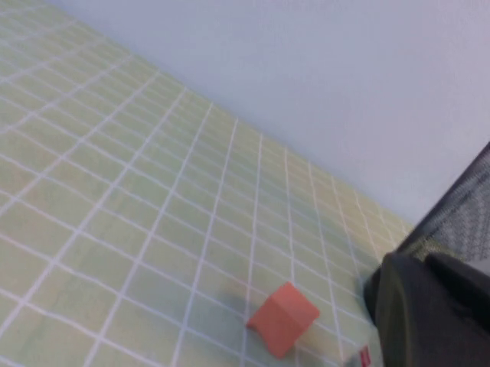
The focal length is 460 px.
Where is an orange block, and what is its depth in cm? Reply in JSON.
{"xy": [282, 318], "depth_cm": 34.6}
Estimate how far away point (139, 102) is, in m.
0.61
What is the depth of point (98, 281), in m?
0.32
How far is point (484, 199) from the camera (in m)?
0.43
